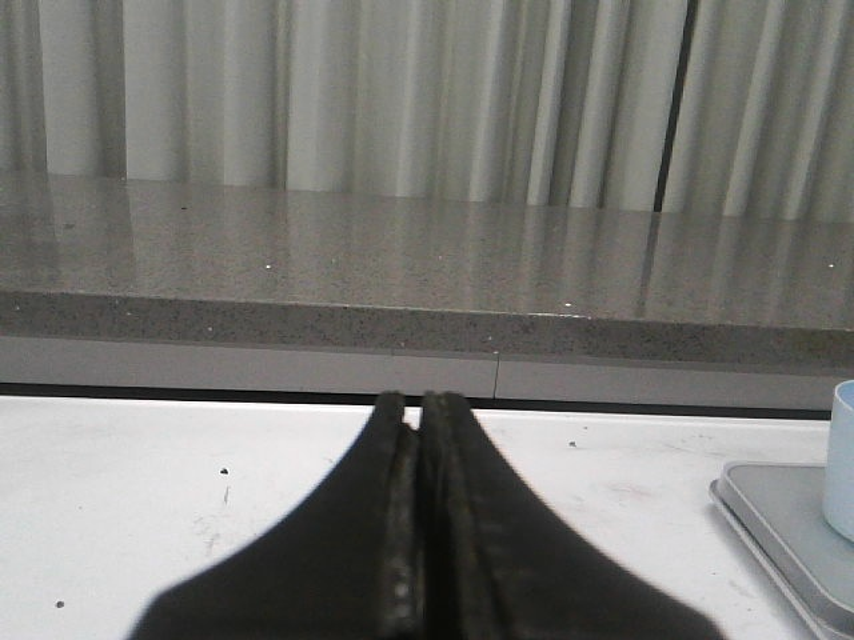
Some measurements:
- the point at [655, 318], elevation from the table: 9.5 centimeters.
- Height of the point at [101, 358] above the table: 3.4 centimeters.
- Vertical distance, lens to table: 27.6 centimeters.
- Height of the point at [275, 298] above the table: 9.5 centimeters.
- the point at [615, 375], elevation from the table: 3.7 centimeters.
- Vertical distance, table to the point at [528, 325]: 8.5 centimeters.
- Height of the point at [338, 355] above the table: 4.6 centimeters.
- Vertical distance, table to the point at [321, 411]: 0.0 centimeters.
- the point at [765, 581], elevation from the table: 0.0 centimeters.
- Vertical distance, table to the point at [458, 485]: 22.8 centimeters.
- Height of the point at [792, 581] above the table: 2.4 centimeters.
